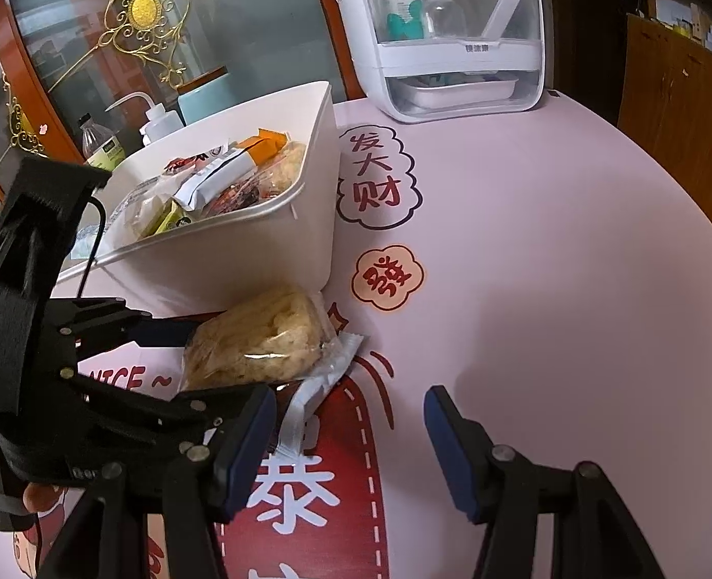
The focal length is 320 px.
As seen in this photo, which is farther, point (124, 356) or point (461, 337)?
point (124, 356)

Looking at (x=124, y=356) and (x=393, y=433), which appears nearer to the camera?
(x=393, y=433)

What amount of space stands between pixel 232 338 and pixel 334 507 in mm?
105

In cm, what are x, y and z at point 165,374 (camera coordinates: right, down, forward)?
(-14.4, 6.2, 20.0)

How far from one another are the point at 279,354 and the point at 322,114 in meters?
0.18

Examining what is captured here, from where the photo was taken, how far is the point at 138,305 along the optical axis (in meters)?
0.21

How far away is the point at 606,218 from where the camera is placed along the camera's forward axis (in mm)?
210

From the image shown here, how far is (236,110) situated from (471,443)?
1.263 ft

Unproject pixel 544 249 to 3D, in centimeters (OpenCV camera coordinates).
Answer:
(14.0, -3.2, 20.3)

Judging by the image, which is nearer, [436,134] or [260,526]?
[260,526]

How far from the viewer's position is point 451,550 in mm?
105

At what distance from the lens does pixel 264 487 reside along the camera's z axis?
0.462 feet

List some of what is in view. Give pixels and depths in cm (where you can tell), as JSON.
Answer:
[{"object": "white countertop appliance", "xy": [456, 38]}, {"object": "small white packet", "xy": [313, 398], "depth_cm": 15.8}, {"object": "squeeze bottle", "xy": [158, 120], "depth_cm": 37.2}, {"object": "round pink tablecloth", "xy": [580, 290], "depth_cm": 17.6}, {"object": "wooden cabinet", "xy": [682, 84]}, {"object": "bin", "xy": [318, 202]}]

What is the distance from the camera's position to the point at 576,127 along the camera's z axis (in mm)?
321

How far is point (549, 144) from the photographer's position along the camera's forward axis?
295 mm

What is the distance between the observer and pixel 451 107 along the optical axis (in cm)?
34.4

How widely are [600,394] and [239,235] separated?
8.67 inches

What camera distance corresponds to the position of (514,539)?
0.04m
